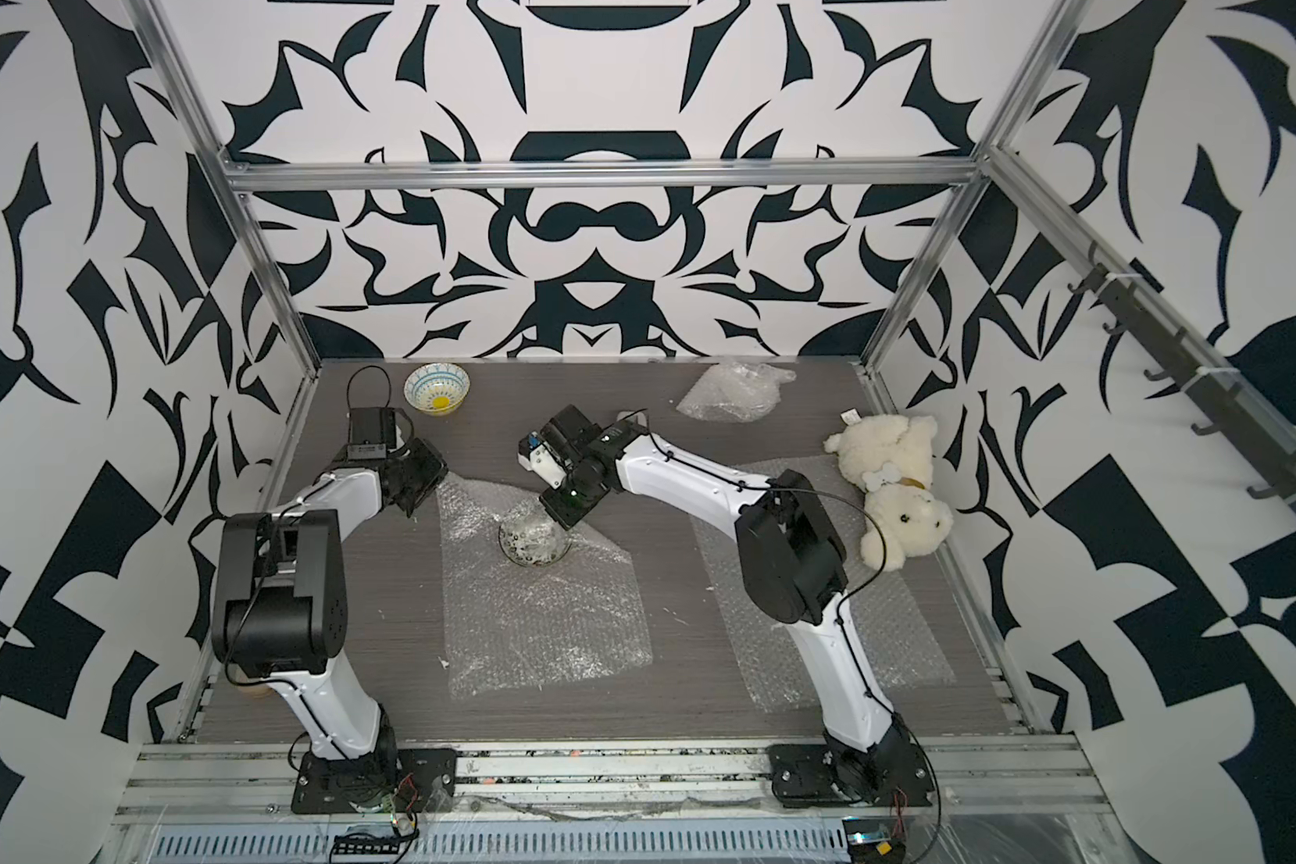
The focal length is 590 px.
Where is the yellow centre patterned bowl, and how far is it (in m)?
(438, 388), 1.160 m
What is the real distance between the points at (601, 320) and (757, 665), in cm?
68.3
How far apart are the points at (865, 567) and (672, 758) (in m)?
0.423
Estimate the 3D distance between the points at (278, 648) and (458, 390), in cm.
70.8
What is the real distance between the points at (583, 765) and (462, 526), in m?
0.394
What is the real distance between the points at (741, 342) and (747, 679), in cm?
68.2
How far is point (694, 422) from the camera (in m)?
1.116
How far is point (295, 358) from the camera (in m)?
1.228
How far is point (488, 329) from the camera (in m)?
1.215
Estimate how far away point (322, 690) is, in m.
0.542
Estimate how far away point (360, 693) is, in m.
0.637
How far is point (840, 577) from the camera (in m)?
0.596
